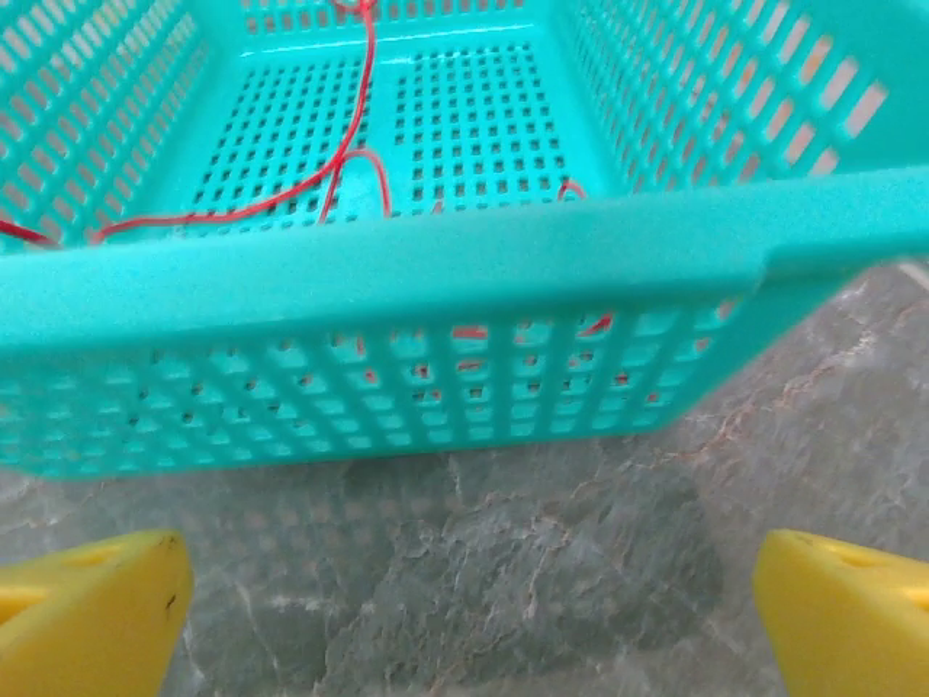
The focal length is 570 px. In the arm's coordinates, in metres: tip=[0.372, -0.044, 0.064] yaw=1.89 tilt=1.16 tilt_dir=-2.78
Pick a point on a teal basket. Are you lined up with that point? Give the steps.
Teal basket: at (436, 269)
Going straight down, the gripper lands at: (493, 637)
Offset right in the image ≈ 0.001 m
Offset up in the image ≈ 0.012 m
Image right, in the arm's axes = (cos(yaw), sin(yaw)) = (cos(1.89), sin(1.89)) = (-0.314, 0.949)
Image up, in the arm's axes = (-sin(yaw), cos(yaw)) = (-0.949, -0.314)
Move = offset right × image right + offset up × image up = 0.001 × (-0.314, 0.949) + 0.012 × (-0.949, -0.314) = (-0.012, -0.003) m
Goal = tip + move = (0.372, -0.044) + (-0.012, -0.003) = (0.360, -0.047) m
Length of the move = √((-0.012)² + (-0.003)²) = 0.012 m
Lined up (within 0.02 m)? 0.012 < 0.02, so yes
